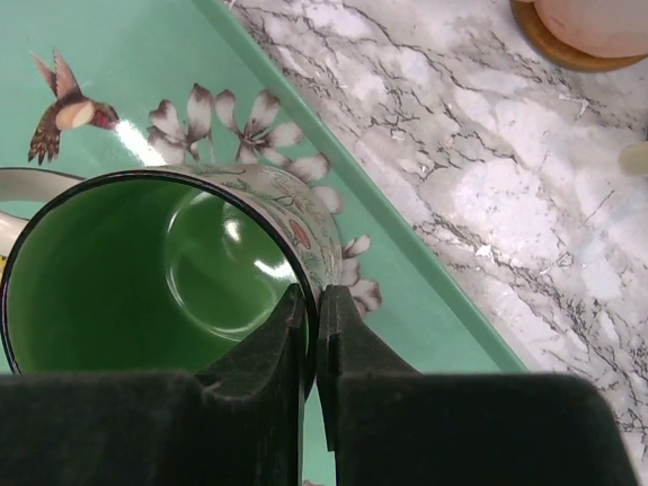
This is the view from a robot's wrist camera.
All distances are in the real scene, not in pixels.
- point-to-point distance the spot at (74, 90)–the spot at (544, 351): 30.0 centimetres
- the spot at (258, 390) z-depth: 6.5 centimetres
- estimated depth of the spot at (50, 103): 25.1 centimetres
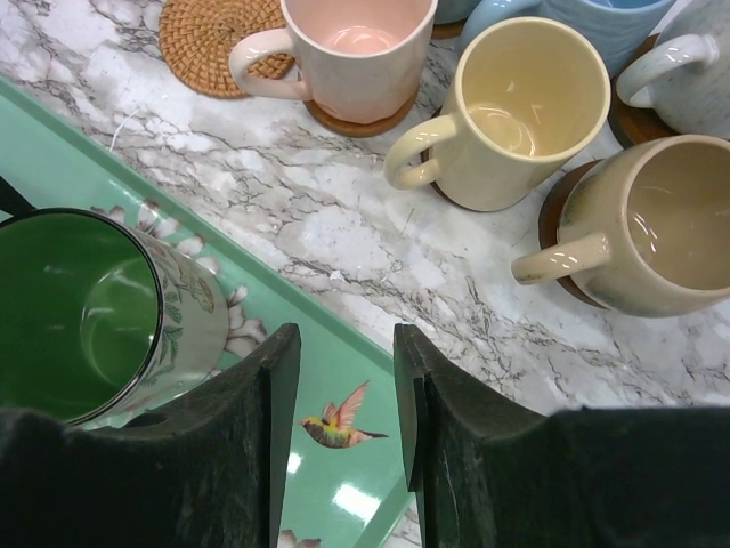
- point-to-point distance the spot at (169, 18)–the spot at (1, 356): 26.2 centimetres
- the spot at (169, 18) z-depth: 33.6 centimetres
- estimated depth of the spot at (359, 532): 29.6 centimetres
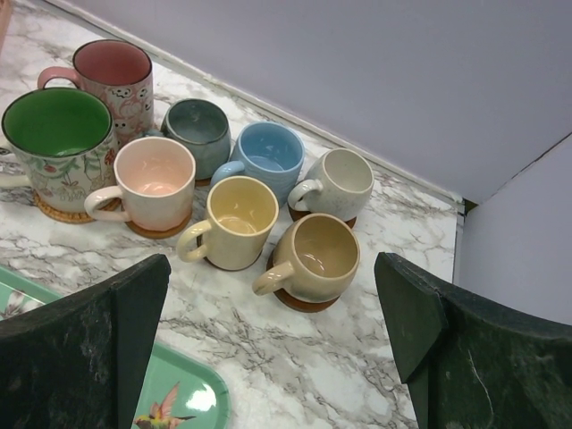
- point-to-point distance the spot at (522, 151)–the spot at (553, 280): 23.4 centimetres
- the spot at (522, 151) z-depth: 56.5 centimetres
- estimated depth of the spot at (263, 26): 55.3 centimetres
